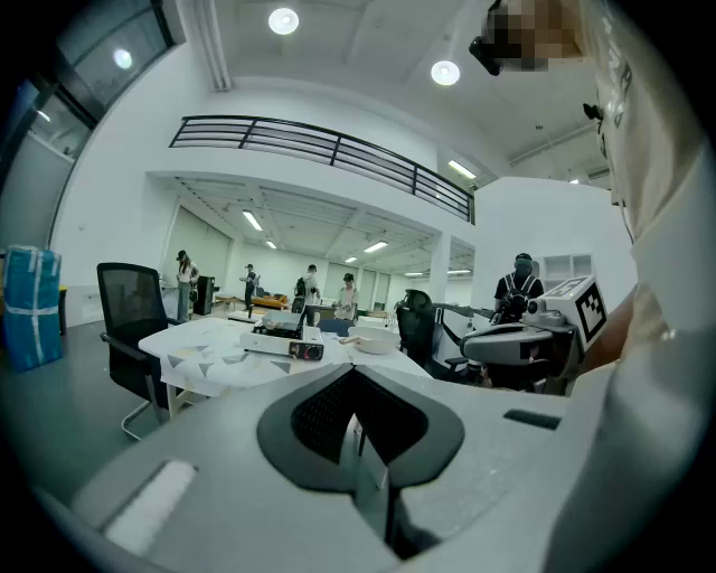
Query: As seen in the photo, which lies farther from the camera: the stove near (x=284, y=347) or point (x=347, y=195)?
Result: Point (x=347, y=195)
